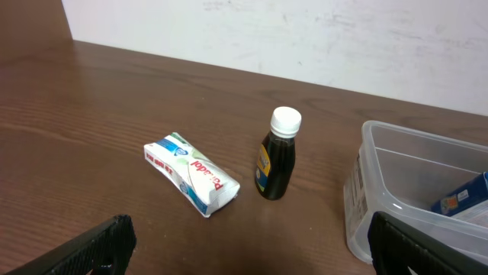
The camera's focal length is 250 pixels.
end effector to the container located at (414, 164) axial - 18.2 cm
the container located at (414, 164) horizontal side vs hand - right
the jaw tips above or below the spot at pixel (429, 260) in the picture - above
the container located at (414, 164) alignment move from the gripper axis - right 20.4 cm, down 8.7 cm
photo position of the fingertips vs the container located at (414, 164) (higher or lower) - lower
